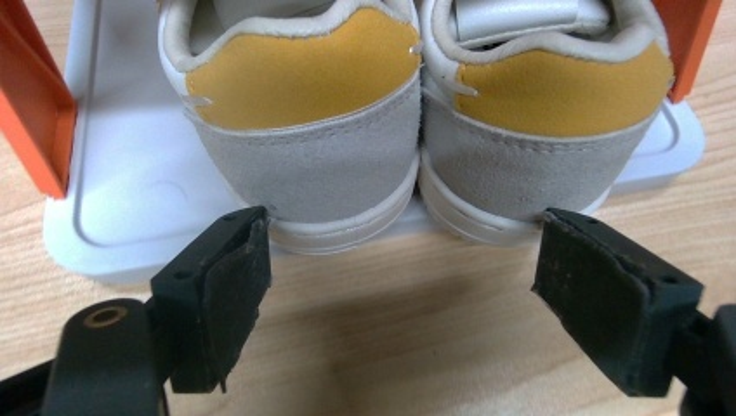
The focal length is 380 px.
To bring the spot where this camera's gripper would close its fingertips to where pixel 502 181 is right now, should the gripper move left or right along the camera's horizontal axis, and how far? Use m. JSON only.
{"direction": "right", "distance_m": 0.021}

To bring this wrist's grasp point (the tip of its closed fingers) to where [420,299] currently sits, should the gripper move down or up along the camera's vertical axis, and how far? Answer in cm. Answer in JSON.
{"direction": "down", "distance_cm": 2.4}

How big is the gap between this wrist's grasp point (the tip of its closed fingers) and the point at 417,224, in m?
0.024

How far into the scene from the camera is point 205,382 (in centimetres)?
6.8

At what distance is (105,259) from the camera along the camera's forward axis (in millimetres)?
121

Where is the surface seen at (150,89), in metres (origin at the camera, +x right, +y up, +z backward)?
(-0.088, 0.048, -0.150)

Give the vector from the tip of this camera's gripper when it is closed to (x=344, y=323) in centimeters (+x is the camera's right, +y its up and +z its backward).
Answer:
(-1.7, -3.1, -1.2)

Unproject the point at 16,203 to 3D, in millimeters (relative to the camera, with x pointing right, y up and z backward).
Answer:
(-130, 2, -138)

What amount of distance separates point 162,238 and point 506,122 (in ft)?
0.370

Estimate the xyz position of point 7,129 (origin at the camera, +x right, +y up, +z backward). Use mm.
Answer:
(-109, 24, -113)

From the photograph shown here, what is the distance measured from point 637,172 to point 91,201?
19.8cm

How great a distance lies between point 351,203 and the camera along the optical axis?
9.3 cm

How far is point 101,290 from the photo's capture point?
0.127 metres

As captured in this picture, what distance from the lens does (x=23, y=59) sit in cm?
12.1

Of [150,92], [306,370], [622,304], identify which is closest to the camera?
[622,304]

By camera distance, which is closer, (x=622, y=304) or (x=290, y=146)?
(x=622, y=304)

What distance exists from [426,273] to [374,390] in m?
0.042

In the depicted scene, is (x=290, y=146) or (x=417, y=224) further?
(x=417, y=224)

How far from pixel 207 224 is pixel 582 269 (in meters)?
0.112

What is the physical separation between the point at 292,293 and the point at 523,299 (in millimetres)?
80

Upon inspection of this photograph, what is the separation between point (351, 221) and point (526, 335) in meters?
0.075

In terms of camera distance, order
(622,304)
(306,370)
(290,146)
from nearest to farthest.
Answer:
1. (622,304)
2. (290,146)
3. (306,370)

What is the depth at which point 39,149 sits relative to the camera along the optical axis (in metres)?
0.118

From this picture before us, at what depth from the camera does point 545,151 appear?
0.089 meters

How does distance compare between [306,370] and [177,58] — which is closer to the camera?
[177,58]

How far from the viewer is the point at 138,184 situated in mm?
134

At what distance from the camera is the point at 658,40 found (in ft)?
0.231
